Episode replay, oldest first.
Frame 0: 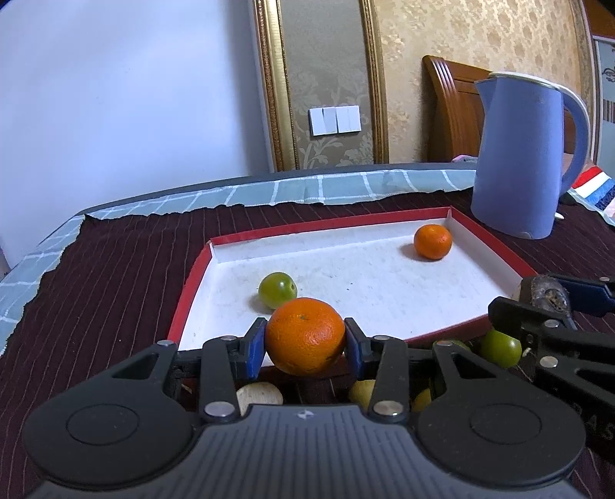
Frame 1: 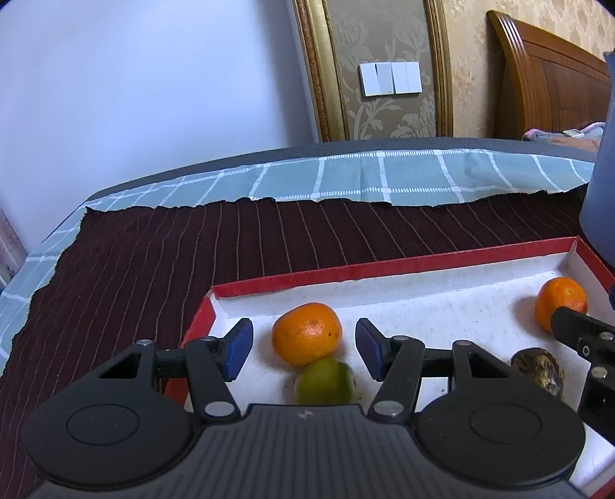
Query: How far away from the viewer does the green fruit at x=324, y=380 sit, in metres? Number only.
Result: 0.14
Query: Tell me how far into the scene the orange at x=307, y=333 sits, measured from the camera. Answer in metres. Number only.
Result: 0.15
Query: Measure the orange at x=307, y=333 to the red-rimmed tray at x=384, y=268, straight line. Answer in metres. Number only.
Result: 0.07
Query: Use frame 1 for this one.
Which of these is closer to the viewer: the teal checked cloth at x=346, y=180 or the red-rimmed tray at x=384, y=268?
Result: red-rimmed tray
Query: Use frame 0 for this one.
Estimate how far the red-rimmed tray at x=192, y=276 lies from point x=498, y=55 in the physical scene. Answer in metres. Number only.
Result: 1.64
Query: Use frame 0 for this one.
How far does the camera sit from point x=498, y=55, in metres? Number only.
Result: 0.93
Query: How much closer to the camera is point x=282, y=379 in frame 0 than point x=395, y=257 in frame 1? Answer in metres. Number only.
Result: 0.06
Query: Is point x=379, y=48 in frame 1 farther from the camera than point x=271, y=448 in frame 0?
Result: Yes
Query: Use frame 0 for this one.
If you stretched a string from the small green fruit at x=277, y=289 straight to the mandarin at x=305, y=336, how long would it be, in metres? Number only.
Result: 0.13
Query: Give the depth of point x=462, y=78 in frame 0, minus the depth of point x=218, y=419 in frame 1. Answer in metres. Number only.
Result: 0.82
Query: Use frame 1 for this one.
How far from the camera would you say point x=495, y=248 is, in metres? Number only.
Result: 0.18
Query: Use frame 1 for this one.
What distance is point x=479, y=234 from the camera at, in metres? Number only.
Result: 0.24
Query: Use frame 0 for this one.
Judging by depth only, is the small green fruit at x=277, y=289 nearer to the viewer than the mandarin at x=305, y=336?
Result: No
